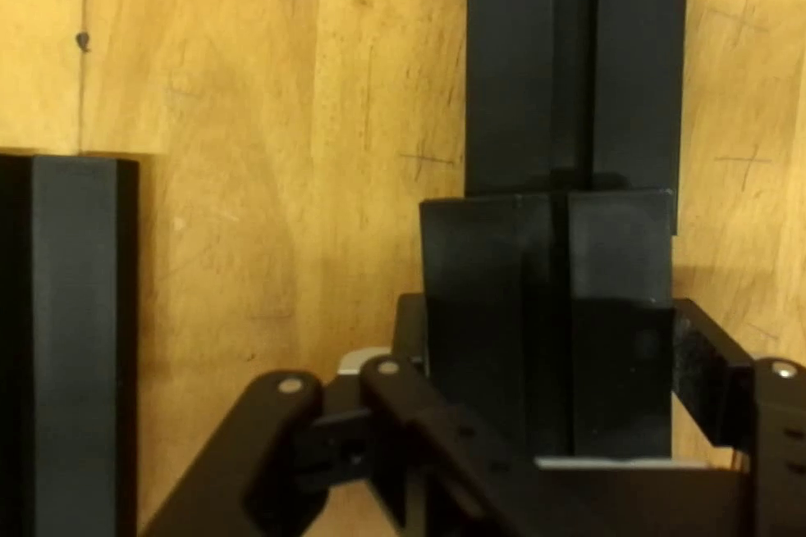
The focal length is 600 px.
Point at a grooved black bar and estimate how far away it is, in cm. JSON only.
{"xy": [643, 56], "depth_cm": 15.7}
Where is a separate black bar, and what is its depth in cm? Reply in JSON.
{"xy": [84, 187], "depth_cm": 18.4}
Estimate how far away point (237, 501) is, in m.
0.08
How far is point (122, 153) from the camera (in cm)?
19.7
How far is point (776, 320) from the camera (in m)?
0.20
